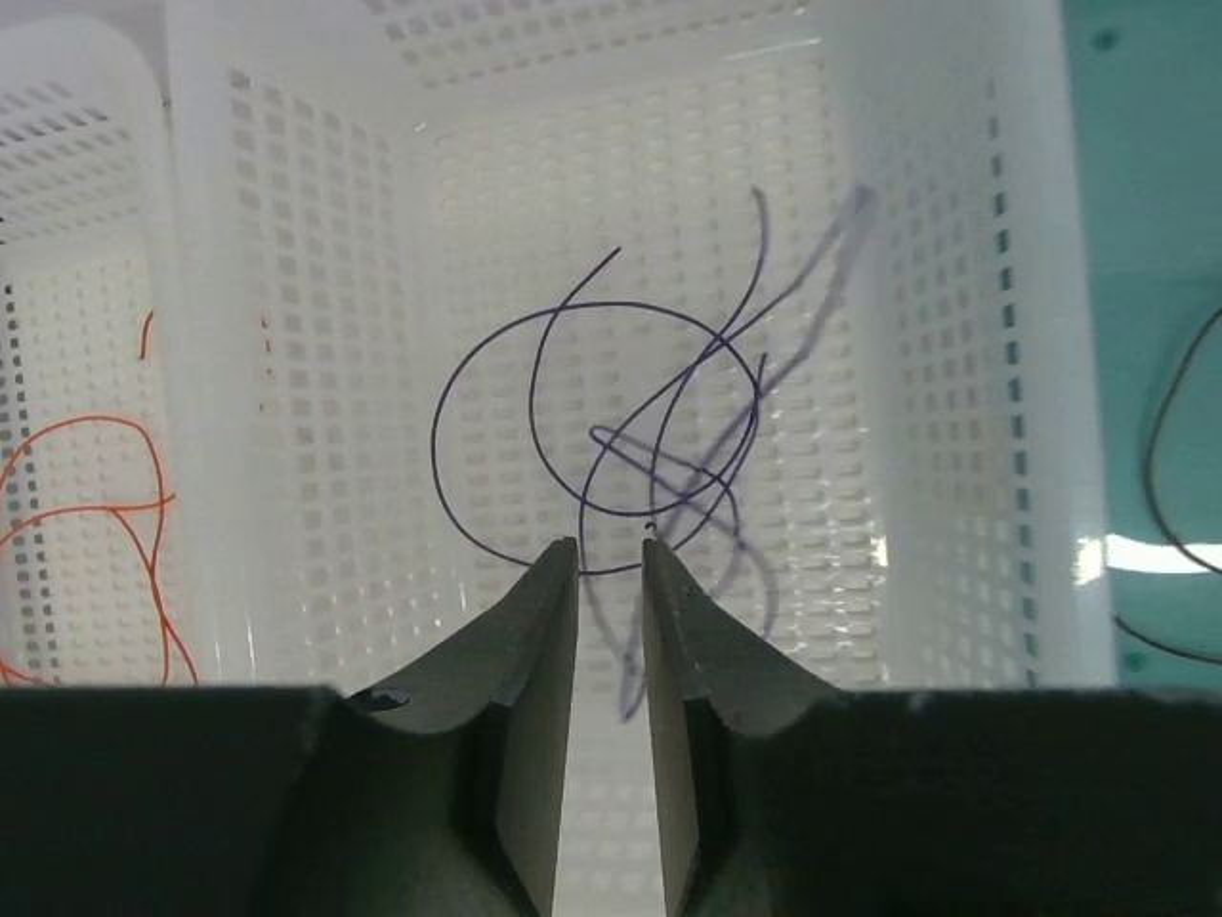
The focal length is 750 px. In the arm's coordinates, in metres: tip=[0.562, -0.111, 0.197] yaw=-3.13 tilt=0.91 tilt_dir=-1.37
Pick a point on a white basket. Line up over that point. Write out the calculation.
White basket: at (409, 170)
Where the gripper would land: (707, 512)
Offset right in the picture ≈ -0.129 m
Offset up in the picture ≈ 0.151 m
Picture right, in the arm's axes = (cos(yaw), sin(yaw)) = (cos(-3.13), sin(-3.13)) = (-1.000, -0.012)
Picture up, in the arm's axes = (-sin(yaw), cos(yaw)) = (0.012, -1.000)
Move = offset right × picture right + offset up × picture up = -0.129 × (-1.000, -0.012) + 0.151 × (0.012, -1.000) = (0.131, -0.149) m
Target = tip + move = (0.562, -0.111) + (0.131, -0.149) = (0.693, -0.260) m
Distance to move = √(0.131² + (-0.149)²) = 0.198 m
Lined up already (within 0.02 m)? 0.198 ≥ 0.02, so no
